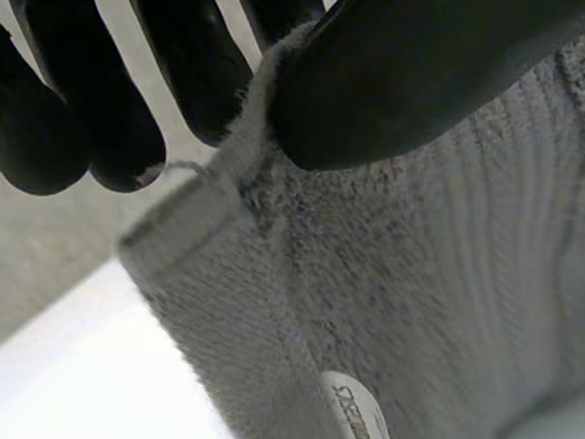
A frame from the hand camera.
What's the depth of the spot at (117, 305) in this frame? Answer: Maybe 590 mm.
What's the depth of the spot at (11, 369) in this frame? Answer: Maybe 593 mm.
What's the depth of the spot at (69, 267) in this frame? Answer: Maybe 695 mm.
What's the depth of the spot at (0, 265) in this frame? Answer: Maybe 660 mm.
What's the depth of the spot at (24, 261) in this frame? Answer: Maybe 671 mm.
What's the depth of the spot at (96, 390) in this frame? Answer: Maybe 477 mm.
